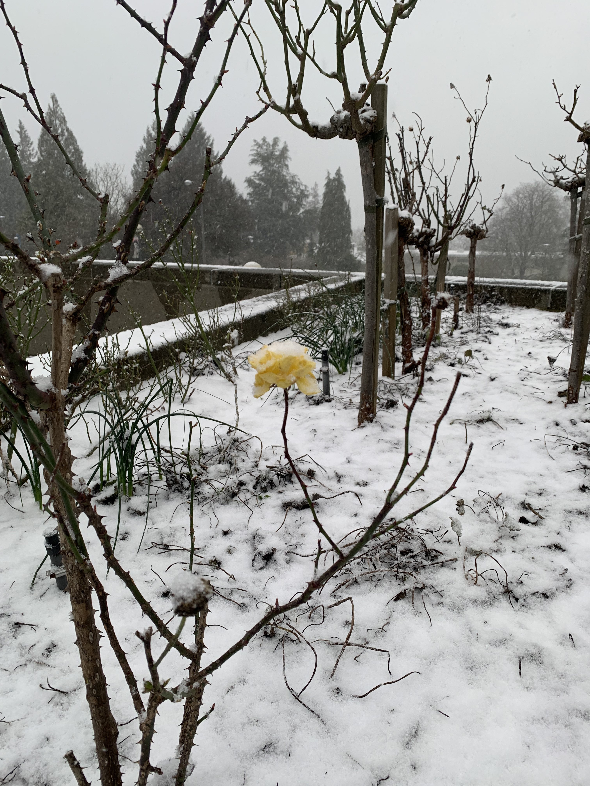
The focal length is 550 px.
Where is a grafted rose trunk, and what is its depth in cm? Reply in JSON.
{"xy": [368, 284], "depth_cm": 176.1}
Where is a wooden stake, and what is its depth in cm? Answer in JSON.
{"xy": [372, 243], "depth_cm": 172.4}
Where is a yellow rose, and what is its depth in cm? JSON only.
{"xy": [283, 368], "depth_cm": 76.5}
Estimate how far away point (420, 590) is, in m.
1.12
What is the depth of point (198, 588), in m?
0.65
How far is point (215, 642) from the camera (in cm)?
103.1
